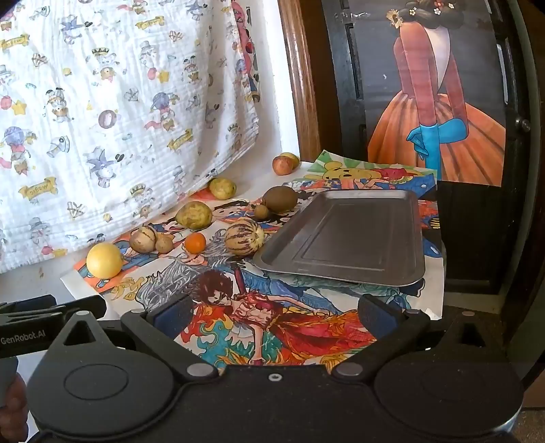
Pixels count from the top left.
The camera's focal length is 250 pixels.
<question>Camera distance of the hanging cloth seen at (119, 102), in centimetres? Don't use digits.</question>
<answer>thirty-five centimetres</answer>
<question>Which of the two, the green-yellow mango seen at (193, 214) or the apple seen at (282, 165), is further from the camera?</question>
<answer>the apple</answer>
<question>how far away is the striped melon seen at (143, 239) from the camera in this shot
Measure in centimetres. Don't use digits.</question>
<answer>thirty-seven centimetres</answer>
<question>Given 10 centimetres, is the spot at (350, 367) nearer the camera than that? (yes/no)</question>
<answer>yes</answer>
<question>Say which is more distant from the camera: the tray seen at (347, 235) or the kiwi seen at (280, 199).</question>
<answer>the kiwi</answer>
